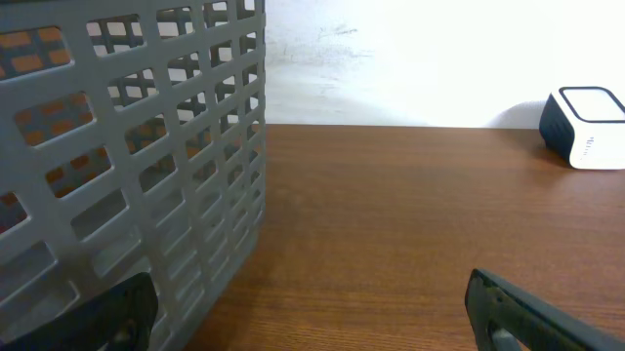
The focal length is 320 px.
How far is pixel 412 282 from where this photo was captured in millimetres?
301

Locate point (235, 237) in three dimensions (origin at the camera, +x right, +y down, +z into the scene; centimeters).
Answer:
(-6.8, 5.5, 28.1)

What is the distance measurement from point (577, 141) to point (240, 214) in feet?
1.535

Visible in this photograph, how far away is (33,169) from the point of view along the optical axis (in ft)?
0.358

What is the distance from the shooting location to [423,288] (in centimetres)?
29.5

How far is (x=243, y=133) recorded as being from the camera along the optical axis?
0.827 ft

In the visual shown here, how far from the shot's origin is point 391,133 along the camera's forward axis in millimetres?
579

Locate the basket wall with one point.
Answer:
(147, 175)

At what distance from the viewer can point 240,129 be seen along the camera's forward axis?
0.807 feet

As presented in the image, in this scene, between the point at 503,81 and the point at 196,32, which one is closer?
the point at 196,32

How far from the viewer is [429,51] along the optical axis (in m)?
0.541

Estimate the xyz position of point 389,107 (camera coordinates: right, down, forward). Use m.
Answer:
(0.145, -0.130, 0.605)

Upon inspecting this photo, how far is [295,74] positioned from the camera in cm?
59.6

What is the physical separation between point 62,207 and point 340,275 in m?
0.242

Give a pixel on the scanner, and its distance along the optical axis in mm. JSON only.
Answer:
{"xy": [586, 128], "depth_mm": 430}

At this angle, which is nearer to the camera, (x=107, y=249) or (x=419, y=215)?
(x=107, y=249)

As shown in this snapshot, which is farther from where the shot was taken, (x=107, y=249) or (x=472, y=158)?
(x=472, y=158)

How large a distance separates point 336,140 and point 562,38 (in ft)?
1.299

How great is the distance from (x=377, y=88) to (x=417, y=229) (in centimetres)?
31.9
